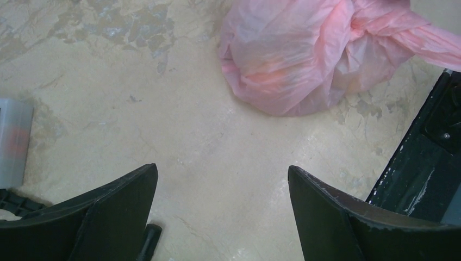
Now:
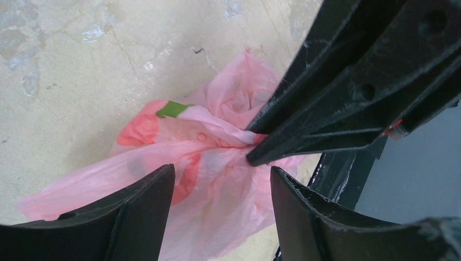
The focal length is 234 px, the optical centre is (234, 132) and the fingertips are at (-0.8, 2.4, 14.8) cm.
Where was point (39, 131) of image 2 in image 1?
[159, 97]
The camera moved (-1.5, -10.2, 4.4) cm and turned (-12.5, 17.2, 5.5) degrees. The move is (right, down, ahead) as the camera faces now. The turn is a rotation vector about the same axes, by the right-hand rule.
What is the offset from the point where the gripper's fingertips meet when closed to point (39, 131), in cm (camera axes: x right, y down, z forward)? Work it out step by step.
In image 1: (159, 97)
Lens distortion: small
Without the rotation = (159, 97) rotated by (12.5, -17.2, -5.5) degrees = (55, 44)
Disparity in y = 44 − 131 = -87 px
Pixels from centre = 44 − 132 = -88 px
Depth = (focal length × move down − pixels from centre × move ahead) / disparity = (234 × (-10.2) − (-88) × 4.4) / (-87) = (-2386.8 − (-387.2)) / (-87) = -1999.6 / (-87) = 23.0 cm
Right of the camera ≈ -19.4 cm
Down from the camera ≈ -0.1 cm
From the fingertips = (right, down, depth) − fingertips = (-19.4, -0.1, 23.0) − (-0.8, 2.4, 14.8) = (-18.6, -2.5, 8.2) cm
Between the fingers? no
